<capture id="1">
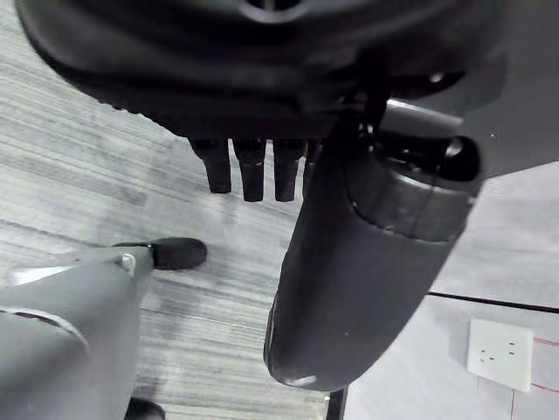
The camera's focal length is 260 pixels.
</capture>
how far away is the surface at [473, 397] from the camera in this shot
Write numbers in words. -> thirty-nine centimetres
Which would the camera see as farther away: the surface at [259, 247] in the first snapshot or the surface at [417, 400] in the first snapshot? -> the surface at [259, 247] in the first snapshot
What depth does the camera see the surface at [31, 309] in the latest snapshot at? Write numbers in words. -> nineteen centimetres
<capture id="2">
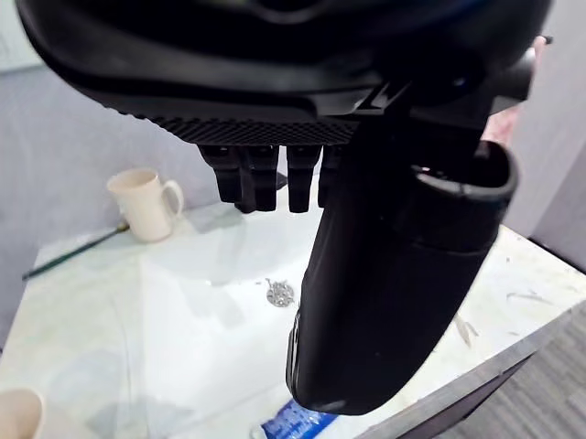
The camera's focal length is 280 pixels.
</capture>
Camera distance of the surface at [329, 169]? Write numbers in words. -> eleven centimetres
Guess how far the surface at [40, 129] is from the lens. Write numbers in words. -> thirty-nine centimetres
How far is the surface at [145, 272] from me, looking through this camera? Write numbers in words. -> forty-seven centimetres
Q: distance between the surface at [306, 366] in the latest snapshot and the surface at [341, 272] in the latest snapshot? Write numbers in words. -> four centimetres
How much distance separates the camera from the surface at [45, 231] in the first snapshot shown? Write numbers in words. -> fifty-two centimetres
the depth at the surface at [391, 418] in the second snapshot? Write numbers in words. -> twenty-eight centimetres
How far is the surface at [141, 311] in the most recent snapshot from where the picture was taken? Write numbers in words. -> forty-one centimetres
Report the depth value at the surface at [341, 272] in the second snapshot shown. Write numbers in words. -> six centimetres
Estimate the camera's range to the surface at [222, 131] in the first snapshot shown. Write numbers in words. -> eight centimetres
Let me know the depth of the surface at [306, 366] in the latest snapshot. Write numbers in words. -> eight centimetres
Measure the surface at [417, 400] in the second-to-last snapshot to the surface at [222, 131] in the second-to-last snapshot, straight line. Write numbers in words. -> fifty-nine centimetres
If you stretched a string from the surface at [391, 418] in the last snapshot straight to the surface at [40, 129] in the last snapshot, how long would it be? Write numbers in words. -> fifty-nine centimetres
